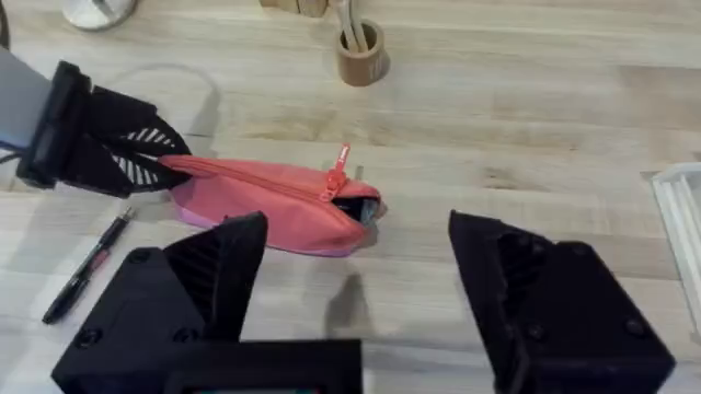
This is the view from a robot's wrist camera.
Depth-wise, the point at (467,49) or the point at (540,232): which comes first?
point at (540,232)
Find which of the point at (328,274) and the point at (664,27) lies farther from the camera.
point at (664,27)
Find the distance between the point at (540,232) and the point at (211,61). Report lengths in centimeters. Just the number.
46
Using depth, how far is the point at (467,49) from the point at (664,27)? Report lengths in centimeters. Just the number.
26
